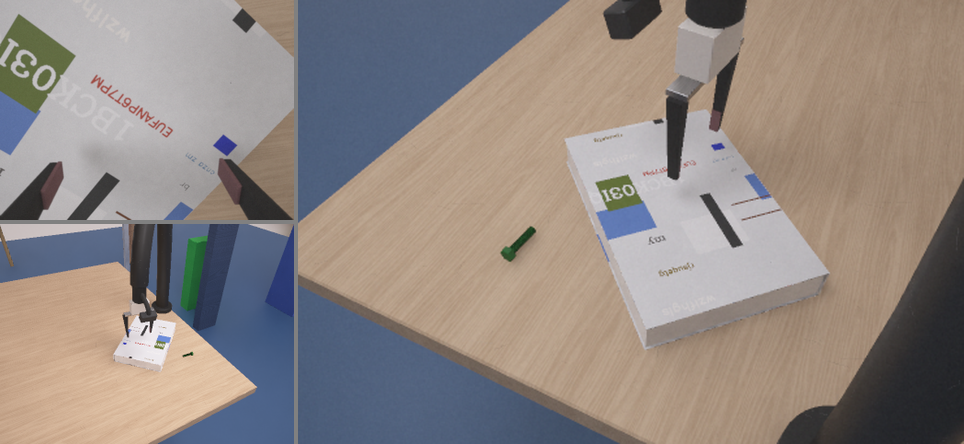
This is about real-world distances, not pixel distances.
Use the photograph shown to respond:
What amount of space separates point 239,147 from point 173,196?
5.2 centimetres

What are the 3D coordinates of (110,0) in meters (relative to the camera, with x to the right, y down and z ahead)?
(-0.018, -0.054, 0.119)

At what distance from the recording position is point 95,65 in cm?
12.9

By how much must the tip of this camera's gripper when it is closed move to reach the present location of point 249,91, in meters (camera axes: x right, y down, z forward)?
(0.061, -0.039, 0.020)

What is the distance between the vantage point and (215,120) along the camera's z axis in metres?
0.142

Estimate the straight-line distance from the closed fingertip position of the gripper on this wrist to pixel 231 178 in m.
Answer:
0.042

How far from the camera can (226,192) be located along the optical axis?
19.7 centimetres

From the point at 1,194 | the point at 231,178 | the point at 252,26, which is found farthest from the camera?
the point at 1,194

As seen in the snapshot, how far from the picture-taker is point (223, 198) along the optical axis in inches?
7.81

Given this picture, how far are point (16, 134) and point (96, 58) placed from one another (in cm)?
6.5

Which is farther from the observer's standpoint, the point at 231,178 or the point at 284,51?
the point at 284,51

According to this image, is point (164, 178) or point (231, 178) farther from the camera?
point (164, 178)

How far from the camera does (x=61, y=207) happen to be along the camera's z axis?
0.155 metres

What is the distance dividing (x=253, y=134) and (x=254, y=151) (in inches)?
1.87

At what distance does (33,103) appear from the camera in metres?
0.133

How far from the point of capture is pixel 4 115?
0.441ft

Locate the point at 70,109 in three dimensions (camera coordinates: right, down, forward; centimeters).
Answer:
(-4.3, -0.1, 13.5)

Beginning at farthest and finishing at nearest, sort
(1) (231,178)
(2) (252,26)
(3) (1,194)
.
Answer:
(3) (1,194), (2) (252,26), (1) (231,178)

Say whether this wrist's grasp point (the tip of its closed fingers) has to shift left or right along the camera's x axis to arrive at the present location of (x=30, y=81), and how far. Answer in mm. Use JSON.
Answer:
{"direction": "left", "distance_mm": 60}

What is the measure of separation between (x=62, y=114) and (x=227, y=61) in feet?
0.315

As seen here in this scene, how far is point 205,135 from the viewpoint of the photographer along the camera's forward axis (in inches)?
5.70

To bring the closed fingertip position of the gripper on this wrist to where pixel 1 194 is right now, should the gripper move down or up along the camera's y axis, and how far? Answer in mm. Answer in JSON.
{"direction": "down", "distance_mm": 24}

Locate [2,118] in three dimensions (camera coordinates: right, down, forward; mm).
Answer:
(-81, 5, 135)

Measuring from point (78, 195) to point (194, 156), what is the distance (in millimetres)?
78

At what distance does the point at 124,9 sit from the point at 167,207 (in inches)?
4.90

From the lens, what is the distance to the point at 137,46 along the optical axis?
12.7cm
